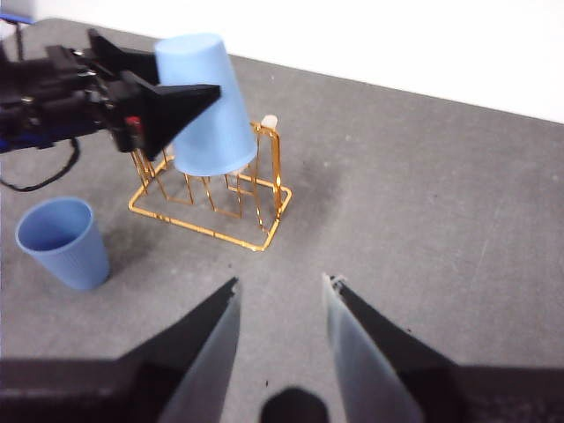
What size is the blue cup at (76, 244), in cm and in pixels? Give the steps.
True span ≈ 11.5 cm
Edge pixels: (31, 208), (108, 269)
Span in the image = √((108 − 31)² + (269 − 208)²) = 98 px
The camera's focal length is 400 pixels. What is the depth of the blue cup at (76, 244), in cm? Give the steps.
Distance from the camera = focal length × true span ÷ span in the image = 400 × 11.5 ÷ 98 = 46.9 cm
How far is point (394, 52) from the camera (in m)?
0.775
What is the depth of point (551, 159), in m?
0.696
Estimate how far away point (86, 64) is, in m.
0.321
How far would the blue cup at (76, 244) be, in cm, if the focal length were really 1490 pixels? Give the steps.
Distance from the camera = focal length × true span ÷ span in the image = 1490 × 11.5 ÷ 98 = 174.8 cm
